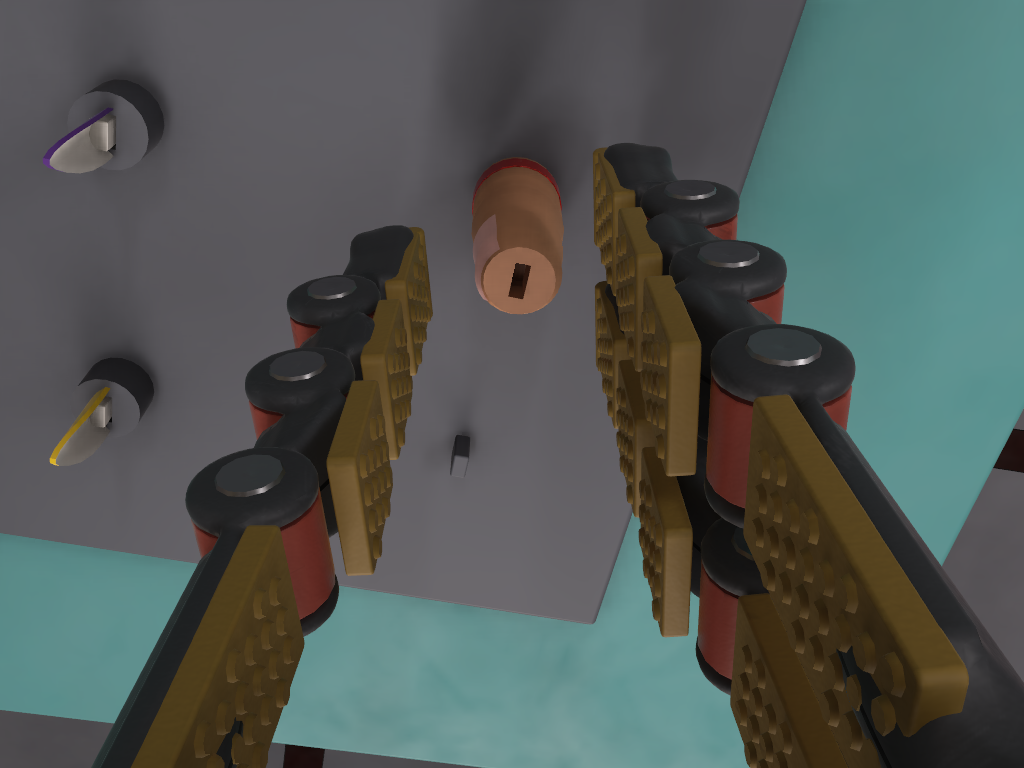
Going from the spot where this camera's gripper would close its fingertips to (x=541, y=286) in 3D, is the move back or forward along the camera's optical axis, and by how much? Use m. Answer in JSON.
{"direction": "forward", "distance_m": 0.029}

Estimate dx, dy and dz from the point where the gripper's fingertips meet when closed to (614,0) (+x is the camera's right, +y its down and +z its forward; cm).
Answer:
(2.3, -7.4, 5.1)

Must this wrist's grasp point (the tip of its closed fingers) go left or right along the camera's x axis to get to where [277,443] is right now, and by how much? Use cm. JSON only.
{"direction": "left", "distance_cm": 2.9}

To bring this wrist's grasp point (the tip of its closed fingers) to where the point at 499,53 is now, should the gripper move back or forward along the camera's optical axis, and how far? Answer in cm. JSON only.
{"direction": "forward", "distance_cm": 5.7}

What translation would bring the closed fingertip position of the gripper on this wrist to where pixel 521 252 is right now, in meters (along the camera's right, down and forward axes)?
(0.002, -0.014, 0.025)

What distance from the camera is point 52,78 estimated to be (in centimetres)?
22.7

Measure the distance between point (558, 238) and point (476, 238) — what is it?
0.017 metres

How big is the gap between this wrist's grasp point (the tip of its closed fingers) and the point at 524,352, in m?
0.095

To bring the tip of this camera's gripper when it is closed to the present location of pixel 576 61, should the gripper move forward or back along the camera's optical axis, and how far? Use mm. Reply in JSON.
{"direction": "forward", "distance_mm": 58}

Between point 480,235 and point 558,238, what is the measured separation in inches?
0.65

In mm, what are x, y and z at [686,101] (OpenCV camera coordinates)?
(41, -67, 231)

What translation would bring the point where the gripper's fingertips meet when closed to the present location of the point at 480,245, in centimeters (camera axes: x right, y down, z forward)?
(-0.7, -1.6, 3.4)

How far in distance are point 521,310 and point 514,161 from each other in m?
0.049

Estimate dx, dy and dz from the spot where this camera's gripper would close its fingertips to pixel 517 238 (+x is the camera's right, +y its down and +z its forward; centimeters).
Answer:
(0.1, -1.7, 2.6)

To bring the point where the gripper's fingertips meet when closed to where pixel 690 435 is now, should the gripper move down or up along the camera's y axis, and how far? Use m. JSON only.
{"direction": "down", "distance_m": 0.018}

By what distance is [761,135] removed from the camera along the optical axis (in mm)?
243

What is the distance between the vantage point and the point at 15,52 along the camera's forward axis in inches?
8.83

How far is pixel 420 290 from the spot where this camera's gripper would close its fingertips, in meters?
0.017

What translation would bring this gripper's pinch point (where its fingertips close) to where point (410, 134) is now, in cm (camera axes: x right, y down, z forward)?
(-2.4, -4.7, 6.6)

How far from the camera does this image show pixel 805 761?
91 mm
